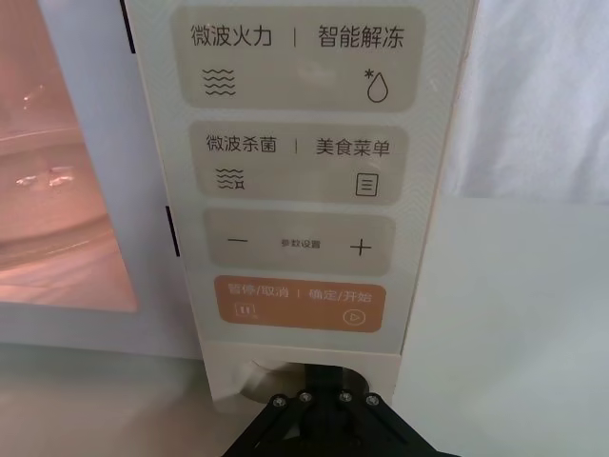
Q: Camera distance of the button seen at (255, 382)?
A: 6.3in
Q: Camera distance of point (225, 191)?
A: 4.3in
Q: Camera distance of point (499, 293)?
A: 10.4in
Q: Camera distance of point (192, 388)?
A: 7.9in
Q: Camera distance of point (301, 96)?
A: 3.7in
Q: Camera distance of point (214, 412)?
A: 7.5in
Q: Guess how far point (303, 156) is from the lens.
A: 4.0in
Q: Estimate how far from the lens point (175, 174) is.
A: 4.3in
